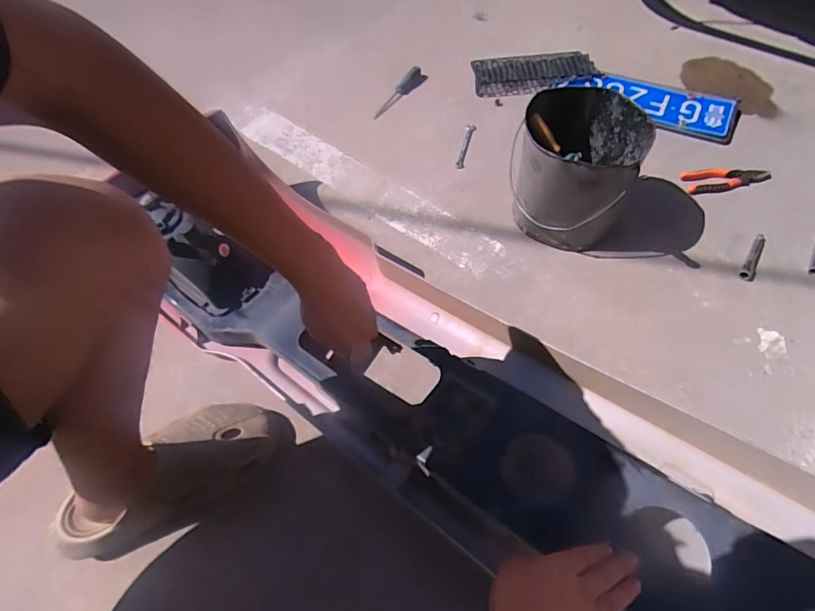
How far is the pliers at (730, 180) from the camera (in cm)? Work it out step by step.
Edges: (680, 181), (770, 172)
Real span across the view ≈ 19.9 cm
Span in pixels = sqrt((770 - 680)^2 + (181 - 172)^2) = 90 px
Focal length ≈ 460 px
Distance = focal length * real span / span in pixels = 460 * 19.9 / 90 = 101.7 cm
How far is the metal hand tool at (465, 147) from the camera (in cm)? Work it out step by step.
Edges: (472, 124), (457, 169)
Real span across the view ≈ 11.5 cm
Span in pixels = sqrt((472 - 457)^2 + (169 - 124)^2) = 47 px
Distance = focal length * real span / span in pixels = 460 * 11.5 / 47 = 112.6 cm
